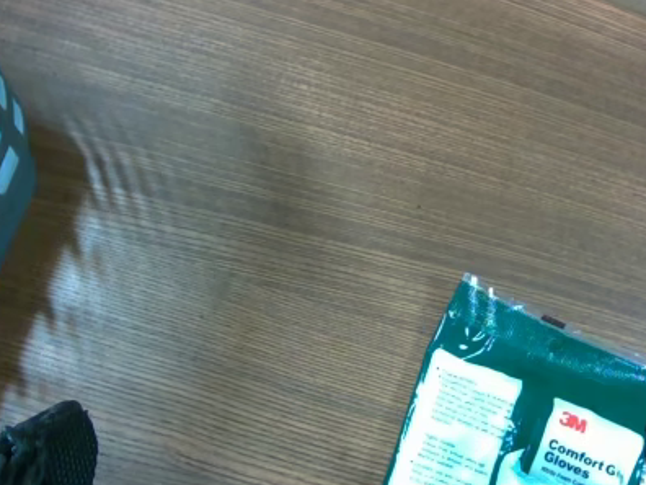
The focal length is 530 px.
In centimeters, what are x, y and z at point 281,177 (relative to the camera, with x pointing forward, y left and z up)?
(32.3, 2.4, 3.9)

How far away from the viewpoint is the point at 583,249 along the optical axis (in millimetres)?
326

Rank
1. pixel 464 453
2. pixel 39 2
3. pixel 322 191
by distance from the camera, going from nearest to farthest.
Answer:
pixel 464 453
pixel 322 191
pixel 39 2

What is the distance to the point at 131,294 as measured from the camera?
0.974 feet

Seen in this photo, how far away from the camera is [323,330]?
29.9 cm

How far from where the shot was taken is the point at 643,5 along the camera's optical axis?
382mm

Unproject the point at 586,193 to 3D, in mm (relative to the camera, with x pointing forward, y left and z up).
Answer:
(337, -175, 33)

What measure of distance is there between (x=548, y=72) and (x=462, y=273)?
0.166 meters

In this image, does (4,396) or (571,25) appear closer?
(4,396)

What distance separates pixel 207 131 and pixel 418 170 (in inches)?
5.17

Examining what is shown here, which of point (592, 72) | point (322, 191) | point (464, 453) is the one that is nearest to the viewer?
point (464, 453)

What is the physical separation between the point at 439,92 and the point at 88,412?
0.919 ft

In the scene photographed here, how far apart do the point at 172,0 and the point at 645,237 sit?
0.347 metres

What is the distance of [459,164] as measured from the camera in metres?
0.336

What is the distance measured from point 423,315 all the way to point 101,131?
217mm

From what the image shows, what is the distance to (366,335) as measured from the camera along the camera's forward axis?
30.0 cm

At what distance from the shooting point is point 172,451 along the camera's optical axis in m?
0.276

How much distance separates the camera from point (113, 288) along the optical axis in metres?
0.297

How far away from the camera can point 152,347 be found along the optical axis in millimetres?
290

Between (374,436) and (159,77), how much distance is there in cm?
24.8

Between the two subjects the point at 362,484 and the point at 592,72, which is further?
the point at 592,72

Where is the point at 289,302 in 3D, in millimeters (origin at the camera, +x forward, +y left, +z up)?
(302, 18, -34)
